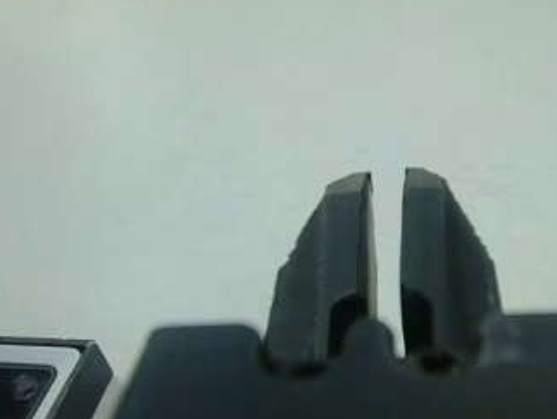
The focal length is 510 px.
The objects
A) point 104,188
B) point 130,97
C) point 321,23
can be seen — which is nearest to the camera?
point 104,188

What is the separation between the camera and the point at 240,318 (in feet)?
0.756

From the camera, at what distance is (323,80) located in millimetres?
419

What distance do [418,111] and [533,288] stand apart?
181 millimetres

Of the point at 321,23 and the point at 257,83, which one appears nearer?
the point at 257,83

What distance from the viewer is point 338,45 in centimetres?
47.2

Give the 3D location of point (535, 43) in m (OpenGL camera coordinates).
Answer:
(0.234, 0.153, -0.434)

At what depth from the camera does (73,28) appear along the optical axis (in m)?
0.569

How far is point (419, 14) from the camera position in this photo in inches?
20.31

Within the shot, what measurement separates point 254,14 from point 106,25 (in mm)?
150

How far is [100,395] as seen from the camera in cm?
20.9

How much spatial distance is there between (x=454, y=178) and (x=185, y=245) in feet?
0.504

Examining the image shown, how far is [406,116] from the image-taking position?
357 mm

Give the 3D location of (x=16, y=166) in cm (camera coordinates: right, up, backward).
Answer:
(-16.0, 2.7, -35.9)

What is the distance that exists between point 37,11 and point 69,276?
471mm

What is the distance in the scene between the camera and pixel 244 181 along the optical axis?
12.34 inches

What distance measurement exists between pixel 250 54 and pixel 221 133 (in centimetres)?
14.4

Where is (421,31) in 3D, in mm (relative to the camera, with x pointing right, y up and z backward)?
(138, 174, -481)

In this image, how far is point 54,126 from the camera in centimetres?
39.9

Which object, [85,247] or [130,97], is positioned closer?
[85,247]

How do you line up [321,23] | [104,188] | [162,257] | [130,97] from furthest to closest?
[321,23], [130,97], [104,188], [162,257]

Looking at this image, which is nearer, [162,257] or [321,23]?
[162,257]

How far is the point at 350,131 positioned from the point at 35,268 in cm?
19.5
